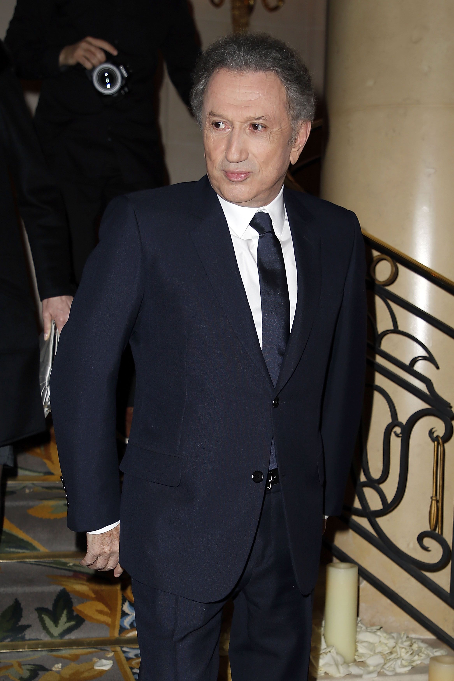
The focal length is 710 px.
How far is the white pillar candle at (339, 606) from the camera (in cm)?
229.3
